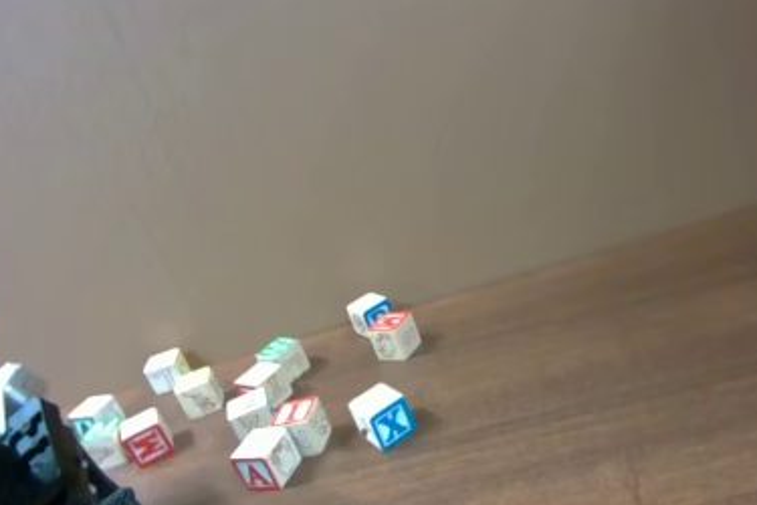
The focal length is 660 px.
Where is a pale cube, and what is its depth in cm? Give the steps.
Position in the image: (265, 457)
Endpoints: (249, 433), (284, 485)
Size in the image = √((284 - 249)² + (485 - 433)²) = 63 px
True size ≈ 4.3 cm
Depth = focal length × true size / size in the image = 660 × 4.3 / 63 = 45.0 cm
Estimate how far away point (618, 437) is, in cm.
38.4
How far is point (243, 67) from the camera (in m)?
0.551
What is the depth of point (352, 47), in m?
0.548
